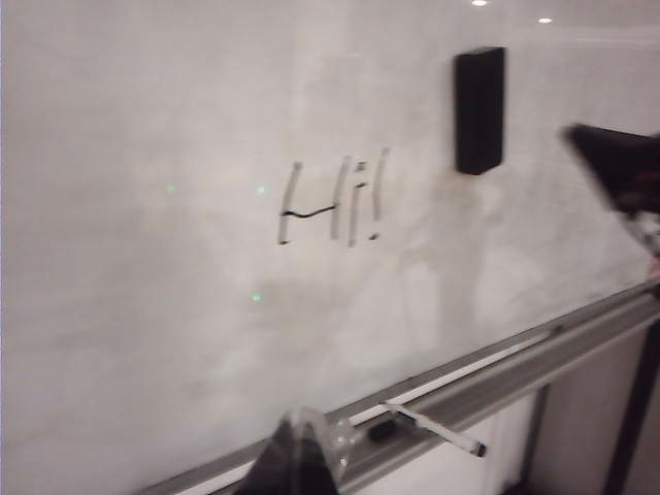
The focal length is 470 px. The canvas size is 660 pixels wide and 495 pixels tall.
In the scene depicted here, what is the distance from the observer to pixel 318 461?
0.083 m

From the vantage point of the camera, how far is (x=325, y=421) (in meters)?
0.524

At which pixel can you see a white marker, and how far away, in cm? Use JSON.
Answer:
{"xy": [433, 428], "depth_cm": 52.4}

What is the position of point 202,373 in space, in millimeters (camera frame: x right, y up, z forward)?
(-120, -110, 412)

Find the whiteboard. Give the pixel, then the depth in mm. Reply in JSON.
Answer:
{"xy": [154, 258], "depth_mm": 355}

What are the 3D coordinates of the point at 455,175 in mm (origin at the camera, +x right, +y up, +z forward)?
(130, 82, 524)

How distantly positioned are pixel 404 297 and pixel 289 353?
0.155m

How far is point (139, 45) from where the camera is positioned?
1.003ft

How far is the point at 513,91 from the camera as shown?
535 mm

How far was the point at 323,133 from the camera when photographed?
407 mm

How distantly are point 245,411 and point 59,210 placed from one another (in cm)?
25.3

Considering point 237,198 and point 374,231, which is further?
point 374,231

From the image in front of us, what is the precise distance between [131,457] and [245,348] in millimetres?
127

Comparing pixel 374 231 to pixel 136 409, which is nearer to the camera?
pixel 136 409

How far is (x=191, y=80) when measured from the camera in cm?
33.1

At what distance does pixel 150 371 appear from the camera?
1.255 ft

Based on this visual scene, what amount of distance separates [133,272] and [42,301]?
0.060 m

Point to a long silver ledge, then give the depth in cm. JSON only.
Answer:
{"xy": [576, 340], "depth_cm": 79.7}

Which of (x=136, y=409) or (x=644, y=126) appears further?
(x=644, y=126)

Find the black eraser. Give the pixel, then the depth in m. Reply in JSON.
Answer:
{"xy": [480, 109], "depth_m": 0.481}

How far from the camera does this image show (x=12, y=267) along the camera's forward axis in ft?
0.996
